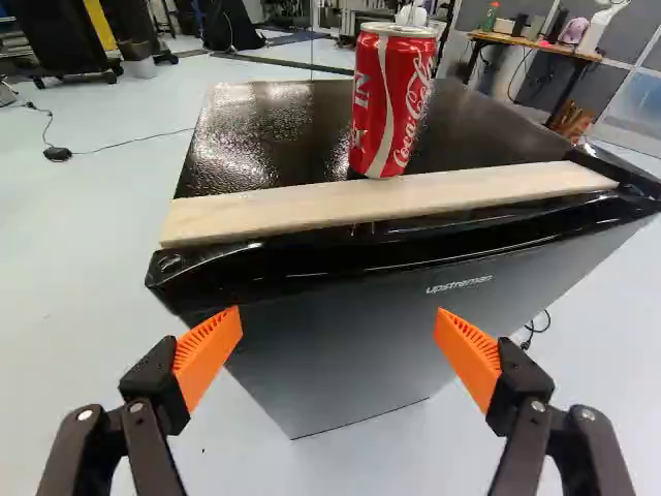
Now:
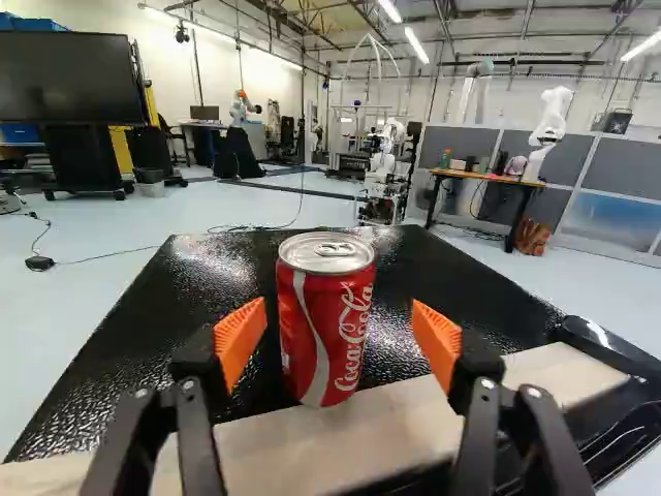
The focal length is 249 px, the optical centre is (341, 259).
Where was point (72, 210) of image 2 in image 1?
[68, 97]
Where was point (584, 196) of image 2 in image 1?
[641, 78]
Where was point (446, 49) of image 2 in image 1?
out of view
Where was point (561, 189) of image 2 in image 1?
[618, 67]
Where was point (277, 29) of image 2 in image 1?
out of view
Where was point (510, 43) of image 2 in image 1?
out of view
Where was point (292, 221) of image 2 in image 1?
hidden
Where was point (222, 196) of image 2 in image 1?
[220, 74]
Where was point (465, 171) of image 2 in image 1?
[512, 35]
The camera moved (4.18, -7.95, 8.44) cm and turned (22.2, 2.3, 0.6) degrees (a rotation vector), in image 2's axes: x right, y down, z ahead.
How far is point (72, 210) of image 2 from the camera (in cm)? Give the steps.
In image 1: (68, 97)
Lens distortion: too large to triangulate
Estimated depth ~ 276.4 cm
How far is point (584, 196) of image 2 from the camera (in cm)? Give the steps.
In image 1: (641, 78)
Lens distortion: too large to triangulate
Estimated depth ~ 269.8 cm
